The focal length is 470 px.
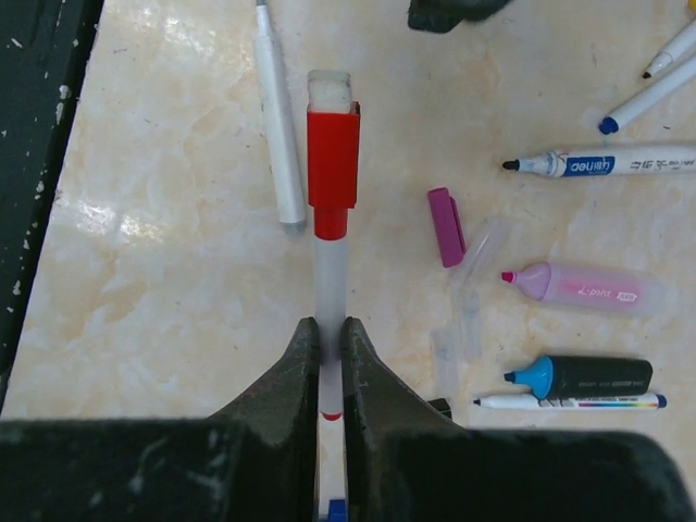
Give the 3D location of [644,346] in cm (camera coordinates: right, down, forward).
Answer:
(19.1, 5.5, 30.0)

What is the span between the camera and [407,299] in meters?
0.27

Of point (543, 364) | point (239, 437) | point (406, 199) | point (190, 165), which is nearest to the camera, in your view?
point (239, 437)

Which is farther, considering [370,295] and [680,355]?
[680,355]

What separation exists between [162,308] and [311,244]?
3.37 inches

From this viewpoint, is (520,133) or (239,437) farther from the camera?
(520,133)

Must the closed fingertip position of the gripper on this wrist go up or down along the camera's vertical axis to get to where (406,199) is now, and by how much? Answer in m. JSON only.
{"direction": "up", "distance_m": 0.054}

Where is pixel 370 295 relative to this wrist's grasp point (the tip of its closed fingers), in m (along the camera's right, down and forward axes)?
(0.017, -0.002, 0.114)

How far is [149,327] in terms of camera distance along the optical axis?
249 mm

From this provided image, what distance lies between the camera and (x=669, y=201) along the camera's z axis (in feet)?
0.90

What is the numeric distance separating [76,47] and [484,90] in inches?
7.67

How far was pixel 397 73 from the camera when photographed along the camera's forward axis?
233 millimetres

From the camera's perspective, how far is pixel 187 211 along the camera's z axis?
9.31 inches

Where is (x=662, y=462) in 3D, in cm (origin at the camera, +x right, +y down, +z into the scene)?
(2.3, 1.5, 3.4)

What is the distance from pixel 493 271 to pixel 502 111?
0.09m

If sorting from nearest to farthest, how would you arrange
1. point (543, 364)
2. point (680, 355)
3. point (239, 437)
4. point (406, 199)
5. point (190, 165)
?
point (239, 437) → point (190, 165) → point (406, 199) → point (543, 364) → point (680, 355)

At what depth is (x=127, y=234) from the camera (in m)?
0.23

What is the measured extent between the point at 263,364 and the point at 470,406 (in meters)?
0.13

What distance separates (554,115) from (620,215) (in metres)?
0.07

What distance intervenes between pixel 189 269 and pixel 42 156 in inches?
3.35

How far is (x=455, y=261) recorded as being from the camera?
0.25m

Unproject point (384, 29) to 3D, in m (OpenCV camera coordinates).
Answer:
(0.018, -0.112, 0.227)

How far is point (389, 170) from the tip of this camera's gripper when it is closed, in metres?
0.12

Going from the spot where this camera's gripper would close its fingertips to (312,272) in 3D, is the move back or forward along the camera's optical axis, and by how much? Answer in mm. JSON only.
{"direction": "forward", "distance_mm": 105}

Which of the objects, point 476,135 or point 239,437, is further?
point 476,135

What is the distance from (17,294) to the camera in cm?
23.4

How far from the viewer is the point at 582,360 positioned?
285 mm
